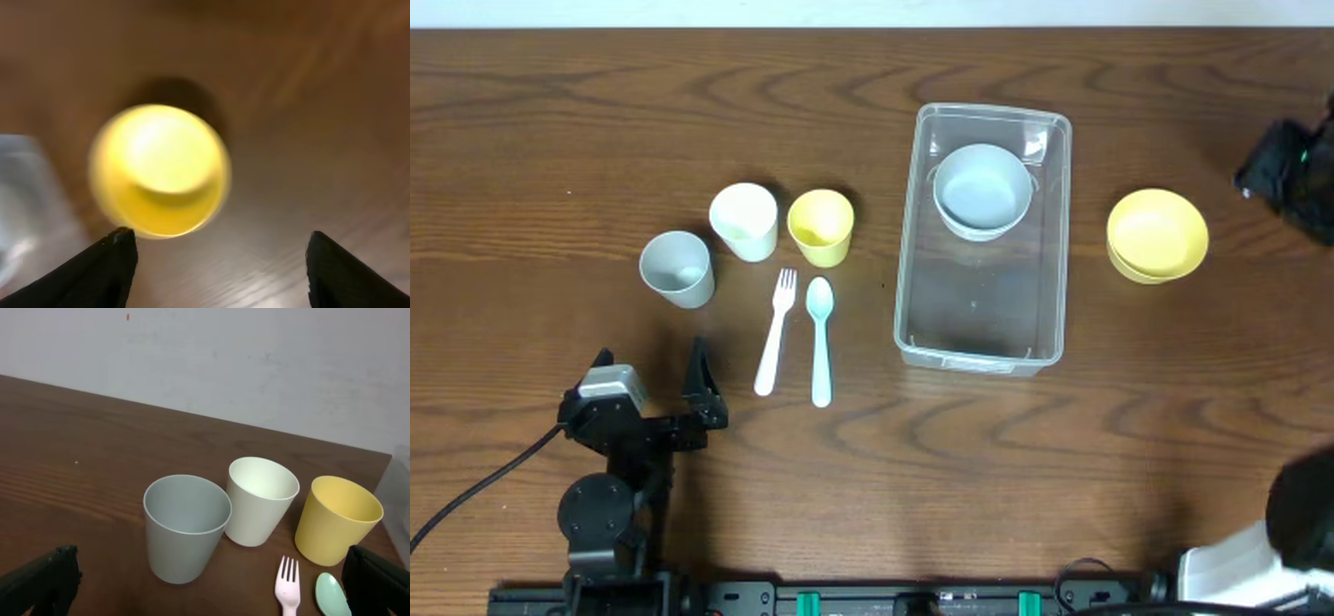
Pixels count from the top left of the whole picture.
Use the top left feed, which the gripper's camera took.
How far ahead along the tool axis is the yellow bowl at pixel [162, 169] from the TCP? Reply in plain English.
The axial distance from the jaws to the yellow bowl at pixel [162, 169] is 7.1 inches.

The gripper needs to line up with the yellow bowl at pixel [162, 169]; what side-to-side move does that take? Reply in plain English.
The lateral move that lines the hand up with the yellow bowl at pixel [162, 169] is 2.3 inches left.

